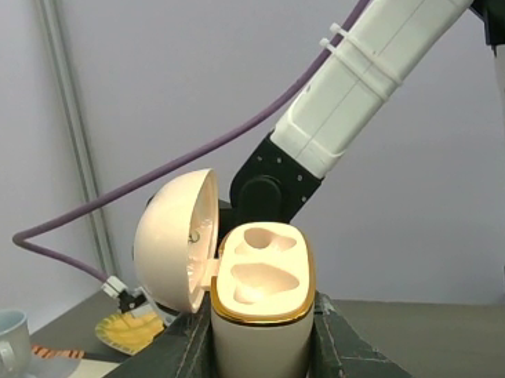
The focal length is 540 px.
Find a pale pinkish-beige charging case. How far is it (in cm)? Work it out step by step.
Location: (260, 284)
Opposite edges: (165, 185), (306, 370)
Size in pixels = √((306 - 165)² + (370 - 185)²) = 233 px
True size ≈ 5.4 cm
Distance = focal length × true size / size in pixels = 540 × 5.4 / 233 = 12.5 cm
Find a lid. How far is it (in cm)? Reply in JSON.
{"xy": [177, 231], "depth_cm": 11.2}
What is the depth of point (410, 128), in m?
0.76
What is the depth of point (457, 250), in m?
0.79
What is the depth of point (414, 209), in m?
0.79
